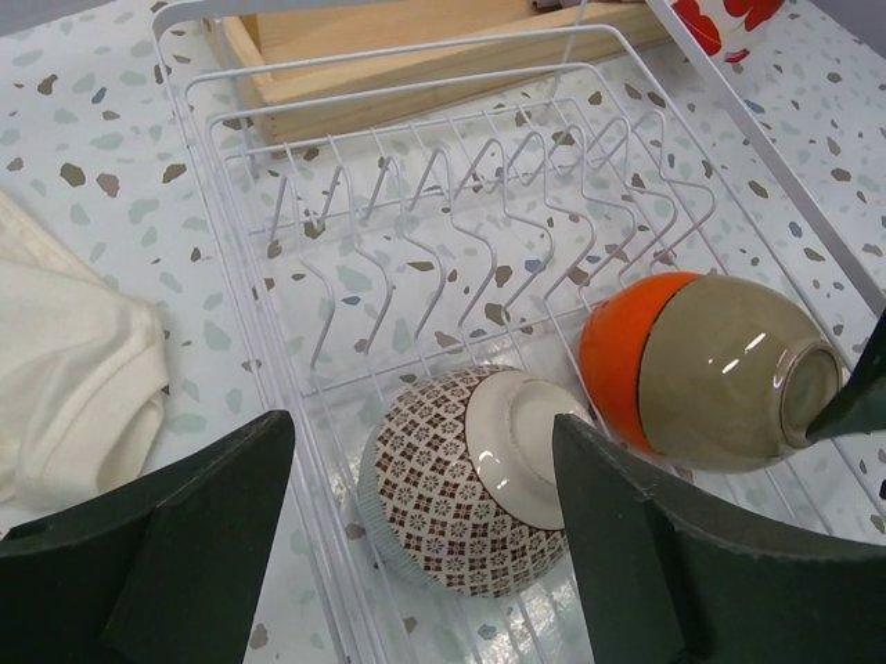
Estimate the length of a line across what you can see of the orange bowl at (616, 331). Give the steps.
Actual size ≈ 8.9 cm
Edge pixels: (609, 426), (649, 276)
Size in pixels = √((649 − 609)² + (426 − 276)²) = 155 px
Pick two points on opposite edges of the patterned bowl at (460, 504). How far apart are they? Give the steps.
Actual size ≈ 10.3 cm
Edge pixels: (448, 589), (488, 365)
Size in pixels = √((488 − 448)² + (589 − 365)²) = 228 px
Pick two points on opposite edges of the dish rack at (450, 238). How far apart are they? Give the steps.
Actual size ≈ 33.3 cm
Edge pixels: (252, 371), (814, 203)
Size in pixels = √((814 − 252)² + (371 − 203)²) = 587 px
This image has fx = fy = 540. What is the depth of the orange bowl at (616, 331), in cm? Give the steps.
Distance = focal length × actual size ÷ size in pixels = 540 × 8.9 ÷ 155 = 31.0 cm
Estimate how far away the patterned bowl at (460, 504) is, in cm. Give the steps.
Distance = focal length × actual size ÷ size in pixels = 540 × 10.3 ÷ 228 = 24.4 cm
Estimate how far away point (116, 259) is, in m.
0.331
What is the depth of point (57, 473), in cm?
24.6
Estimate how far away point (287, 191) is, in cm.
37.4
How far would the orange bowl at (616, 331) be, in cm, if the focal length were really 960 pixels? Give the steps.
Distance = focal length × actual size ÷ size in pixels = 960 × 8.9 ÷ 155 = 55.1 cm
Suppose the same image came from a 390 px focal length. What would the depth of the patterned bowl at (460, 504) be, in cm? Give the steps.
Distance = focal length × actual size ÷ size in pixels = 390 × 10.3 ÷ 228 = 17.6 cm
